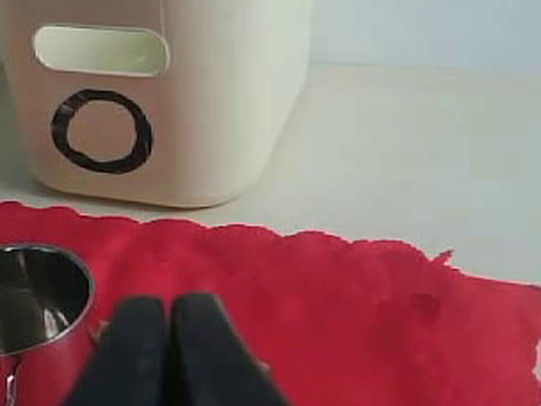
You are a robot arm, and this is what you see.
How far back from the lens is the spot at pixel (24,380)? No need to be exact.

311 mm

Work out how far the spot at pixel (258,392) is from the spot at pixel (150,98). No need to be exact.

416 mm

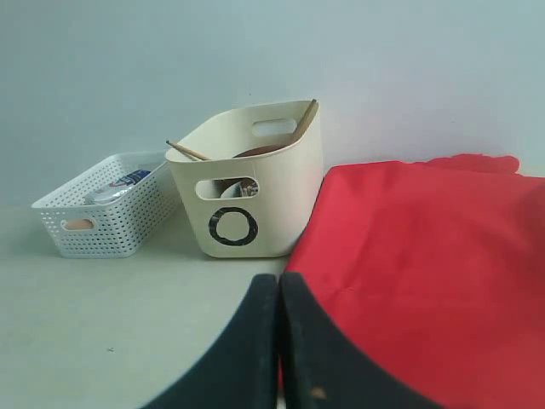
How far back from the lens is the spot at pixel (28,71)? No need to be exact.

719 mm

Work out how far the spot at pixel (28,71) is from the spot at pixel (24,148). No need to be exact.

161 mm

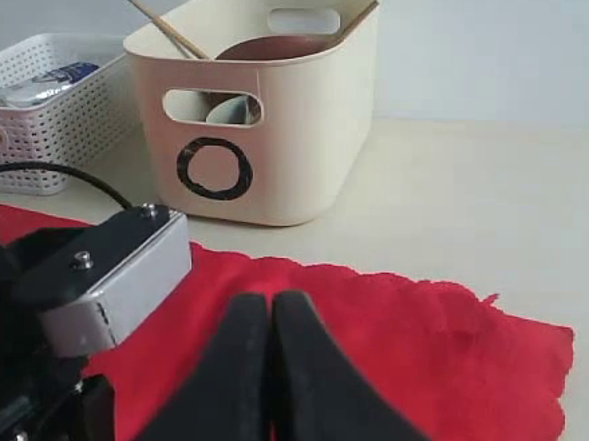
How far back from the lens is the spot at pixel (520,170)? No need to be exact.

564 mm

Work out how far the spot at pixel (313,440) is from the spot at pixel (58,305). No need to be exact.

137 mm

